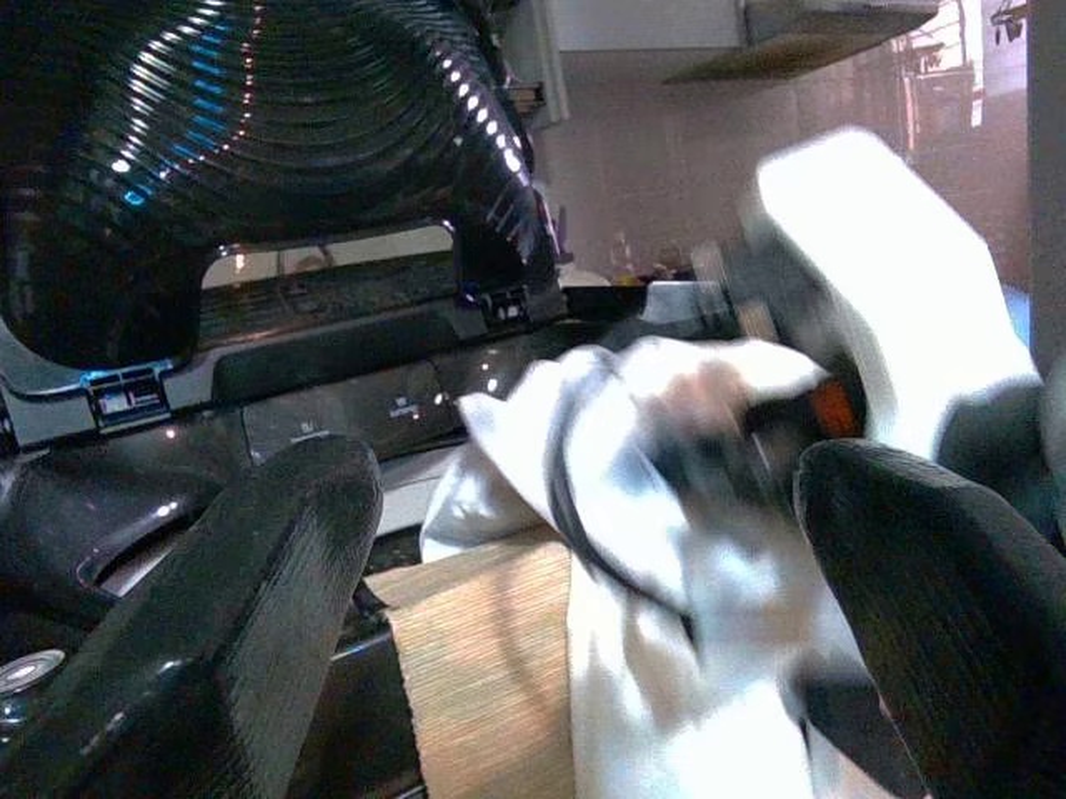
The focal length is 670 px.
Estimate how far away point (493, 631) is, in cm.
22.0
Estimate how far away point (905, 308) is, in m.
0.126
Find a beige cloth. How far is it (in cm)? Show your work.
Pixel: (478, 616)
Edges: (402, 669), (567, 665)
Apparent span = √((567 - 402)² + (669 - 665)²) = 165 px
Real span ≈ 5.6 cm
Depth = focal length × real span / apparent span = 670 × 5.6 / 165 = 22.7 cm
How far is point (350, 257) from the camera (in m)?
0.580
